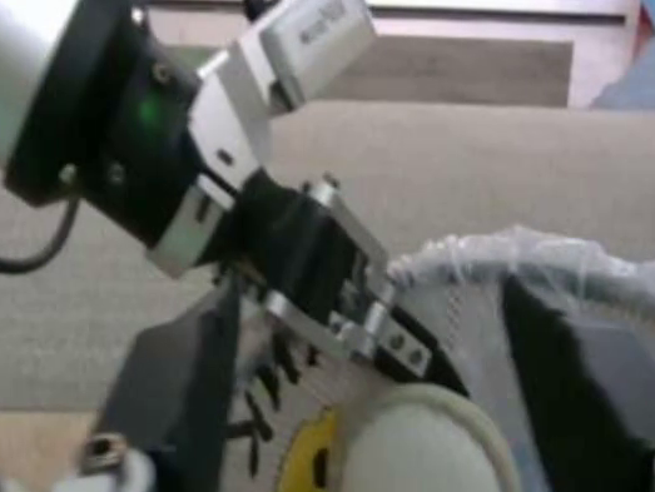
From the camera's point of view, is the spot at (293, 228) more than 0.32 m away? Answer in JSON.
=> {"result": false}
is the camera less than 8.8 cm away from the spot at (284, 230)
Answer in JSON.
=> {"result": false}
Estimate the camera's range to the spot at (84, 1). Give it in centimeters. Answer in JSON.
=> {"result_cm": 17.3}
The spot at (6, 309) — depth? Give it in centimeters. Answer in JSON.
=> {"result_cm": 117.2}
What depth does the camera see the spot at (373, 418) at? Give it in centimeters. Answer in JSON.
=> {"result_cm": 23.5}
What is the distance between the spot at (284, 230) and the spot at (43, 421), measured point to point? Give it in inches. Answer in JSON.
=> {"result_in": 32.1}
